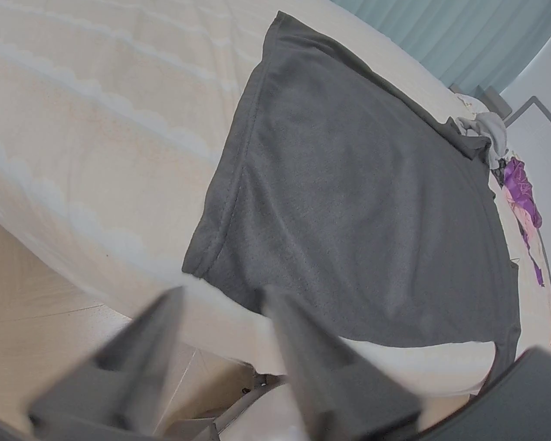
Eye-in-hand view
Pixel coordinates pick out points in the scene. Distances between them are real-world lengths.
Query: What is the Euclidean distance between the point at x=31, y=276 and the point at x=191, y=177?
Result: about 52.5 centimetres
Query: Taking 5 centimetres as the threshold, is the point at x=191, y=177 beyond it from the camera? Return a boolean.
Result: true
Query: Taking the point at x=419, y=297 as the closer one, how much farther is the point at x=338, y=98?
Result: about 6.0 centimetres
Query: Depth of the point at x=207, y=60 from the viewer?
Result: about 17.0 centimetres
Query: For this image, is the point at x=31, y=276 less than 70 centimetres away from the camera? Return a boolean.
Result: true
